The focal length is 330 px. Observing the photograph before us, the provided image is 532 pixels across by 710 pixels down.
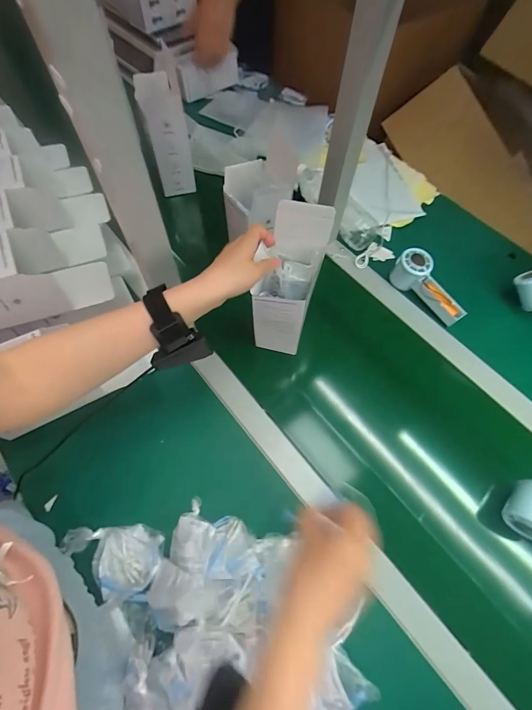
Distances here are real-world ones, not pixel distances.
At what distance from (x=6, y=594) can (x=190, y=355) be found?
253 millimetres

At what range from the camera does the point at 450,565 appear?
2.483 feet

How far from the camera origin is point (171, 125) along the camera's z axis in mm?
615

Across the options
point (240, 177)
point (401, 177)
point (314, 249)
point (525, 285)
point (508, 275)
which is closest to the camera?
point (314, 249)

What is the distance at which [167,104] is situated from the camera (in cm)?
60.4

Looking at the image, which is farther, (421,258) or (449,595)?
(449,595)

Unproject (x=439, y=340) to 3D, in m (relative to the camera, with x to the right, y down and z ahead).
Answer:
(0.318, -0.026, 0.611)

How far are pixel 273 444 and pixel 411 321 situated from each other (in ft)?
1.155

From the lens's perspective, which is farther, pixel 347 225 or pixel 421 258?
pixel 347 225

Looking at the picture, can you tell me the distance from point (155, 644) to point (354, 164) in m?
0.733

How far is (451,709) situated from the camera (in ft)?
1.241

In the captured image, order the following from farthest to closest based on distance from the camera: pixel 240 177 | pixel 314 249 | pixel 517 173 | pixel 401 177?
pixel 517 173 → pixel 401 177 → pixel 240 177 → pixel 314 249

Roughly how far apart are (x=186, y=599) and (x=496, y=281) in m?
0.778

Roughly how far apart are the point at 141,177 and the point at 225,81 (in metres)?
0.784

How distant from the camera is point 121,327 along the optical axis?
13.19 inches

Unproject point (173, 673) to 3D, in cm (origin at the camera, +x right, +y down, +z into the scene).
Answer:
(-9.6, 33.0, 34.6)

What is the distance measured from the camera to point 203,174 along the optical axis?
0.777 meters

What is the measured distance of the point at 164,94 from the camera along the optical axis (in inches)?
23.61

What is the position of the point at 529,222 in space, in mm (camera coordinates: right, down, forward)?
(904, -454, 1141)

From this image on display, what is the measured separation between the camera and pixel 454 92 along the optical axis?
81.3 cm

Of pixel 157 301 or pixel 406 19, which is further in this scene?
pixel 406 19

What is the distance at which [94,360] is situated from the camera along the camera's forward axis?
0.336 m
